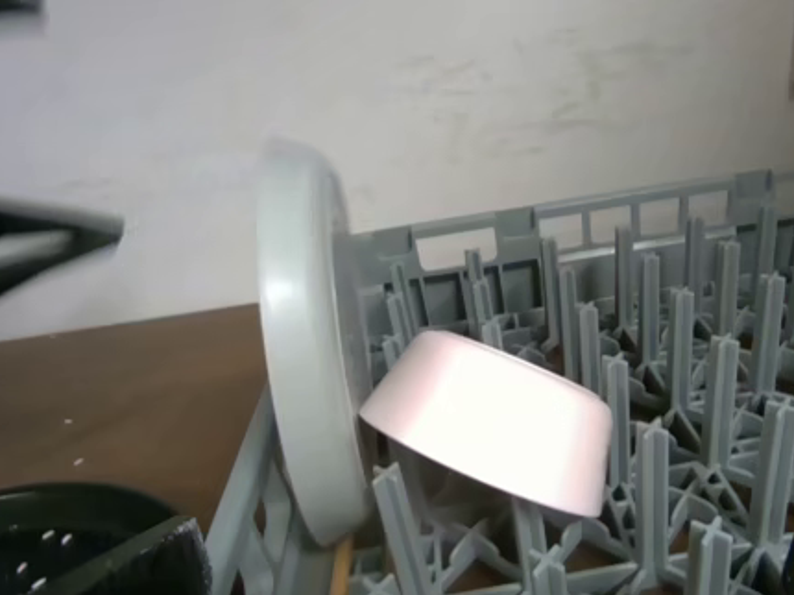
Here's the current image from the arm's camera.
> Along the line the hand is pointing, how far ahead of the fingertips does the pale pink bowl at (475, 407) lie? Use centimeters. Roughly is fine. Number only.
13
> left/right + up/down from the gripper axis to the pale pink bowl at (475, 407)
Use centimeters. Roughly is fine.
1 to the left, 5 down
